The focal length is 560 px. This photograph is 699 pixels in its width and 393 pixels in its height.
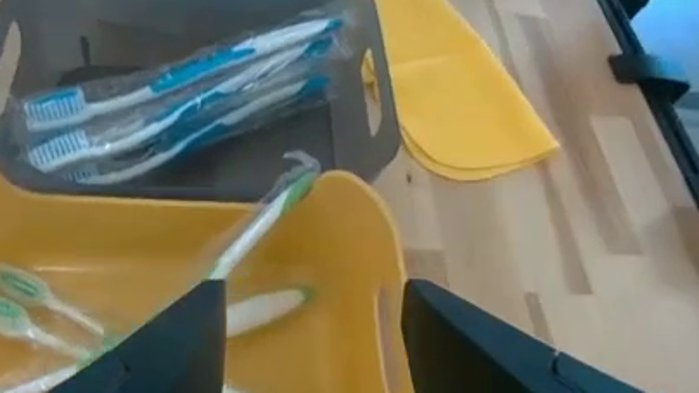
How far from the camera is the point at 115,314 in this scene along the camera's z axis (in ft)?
0.874

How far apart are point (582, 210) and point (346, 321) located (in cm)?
19.0

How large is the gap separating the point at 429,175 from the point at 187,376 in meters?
0.307

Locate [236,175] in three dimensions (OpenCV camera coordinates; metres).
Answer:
(-0.068, -0.012, 0.328)

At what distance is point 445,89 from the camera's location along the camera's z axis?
406 mm

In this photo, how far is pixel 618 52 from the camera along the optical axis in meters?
0.477

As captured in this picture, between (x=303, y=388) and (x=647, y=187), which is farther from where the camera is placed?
(x=647, y=187)

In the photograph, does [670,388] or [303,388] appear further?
[670,388]

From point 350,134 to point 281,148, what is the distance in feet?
0.146

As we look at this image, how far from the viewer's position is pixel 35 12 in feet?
0.939

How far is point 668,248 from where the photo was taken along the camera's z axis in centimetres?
37.9

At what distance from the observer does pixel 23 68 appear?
11.08 inches

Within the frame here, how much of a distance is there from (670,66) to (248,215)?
1.237 ft

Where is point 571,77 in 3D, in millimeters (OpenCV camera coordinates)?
(166, -90, 449)

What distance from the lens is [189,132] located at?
300 millimetres

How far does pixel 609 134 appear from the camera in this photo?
0.424 metres

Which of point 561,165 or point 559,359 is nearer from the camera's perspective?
point 559,359

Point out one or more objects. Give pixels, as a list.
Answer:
- grey tray (0,63)
